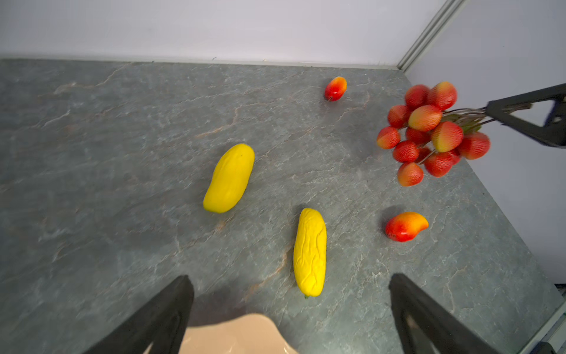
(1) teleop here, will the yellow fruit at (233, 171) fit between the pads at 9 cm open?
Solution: Yes.
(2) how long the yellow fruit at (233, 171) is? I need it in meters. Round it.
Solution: 0.11 m.
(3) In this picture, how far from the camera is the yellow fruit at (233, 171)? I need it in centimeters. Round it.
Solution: 31 cm.
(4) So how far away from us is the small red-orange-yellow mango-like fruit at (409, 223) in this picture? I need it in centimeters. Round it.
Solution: 36 cm.
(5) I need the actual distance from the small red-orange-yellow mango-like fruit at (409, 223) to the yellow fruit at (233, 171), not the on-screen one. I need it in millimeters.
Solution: 318 mm.
